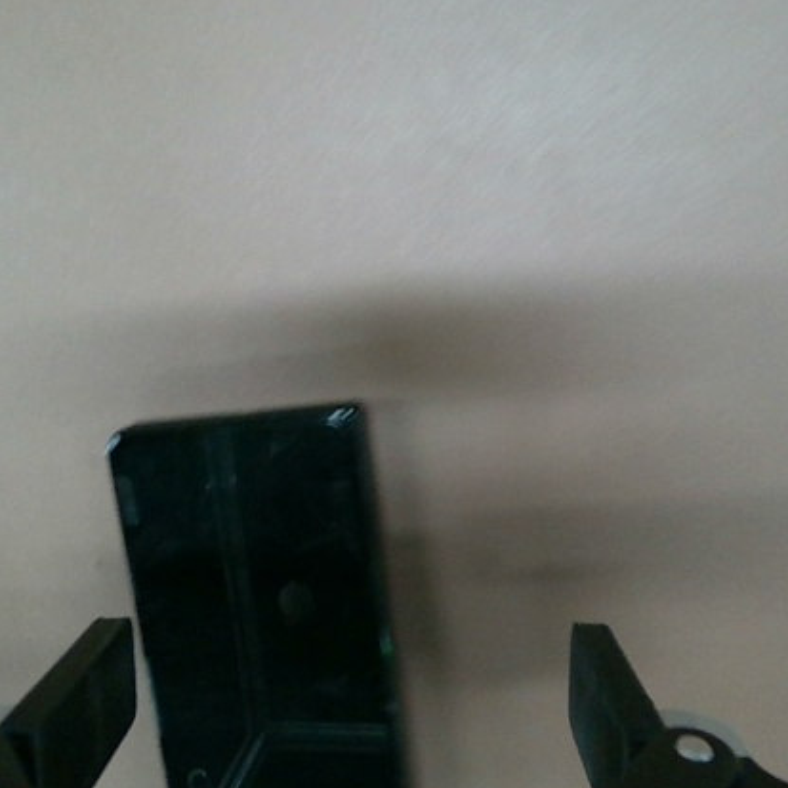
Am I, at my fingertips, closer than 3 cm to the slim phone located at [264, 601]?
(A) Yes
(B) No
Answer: B
